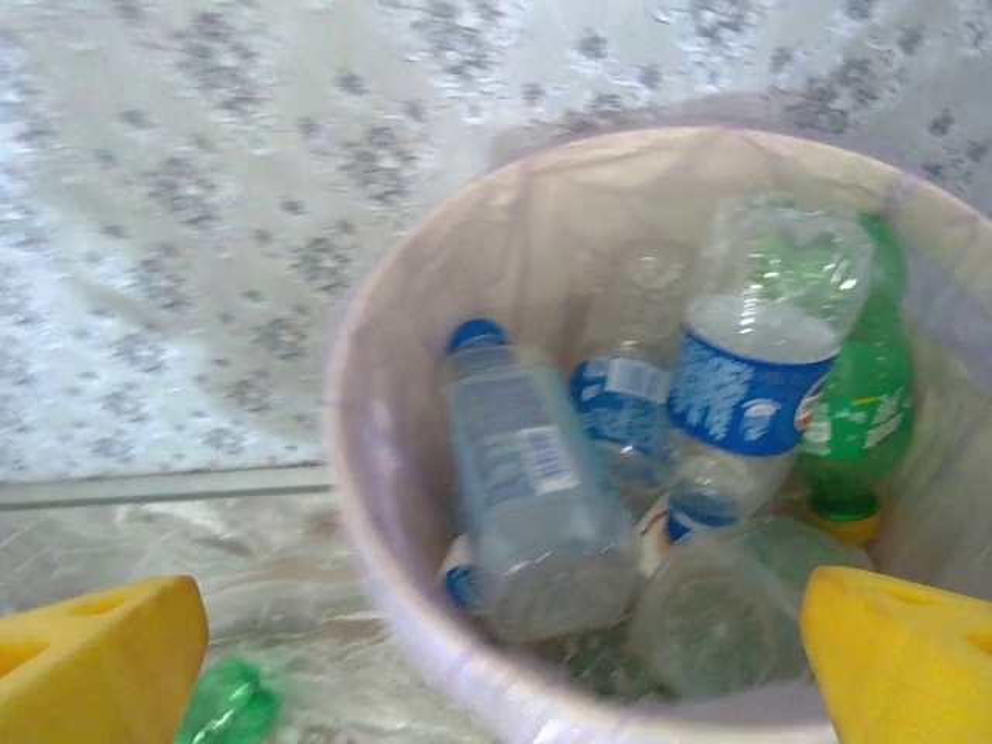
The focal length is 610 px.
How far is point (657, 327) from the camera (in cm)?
33.1
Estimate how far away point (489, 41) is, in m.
0.274
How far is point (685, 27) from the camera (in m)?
0.268
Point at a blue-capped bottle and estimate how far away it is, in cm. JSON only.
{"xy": [546, 515], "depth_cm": 21.4}
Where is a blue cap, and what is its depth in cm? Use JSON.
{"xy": [481, 332], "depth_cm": 31.2}
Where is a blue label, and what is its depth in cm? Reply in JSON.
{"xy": [741, 403], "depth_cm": 22.7}
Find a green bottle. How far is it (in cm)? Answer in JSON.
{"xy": [859, 434], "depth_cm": 26.1}
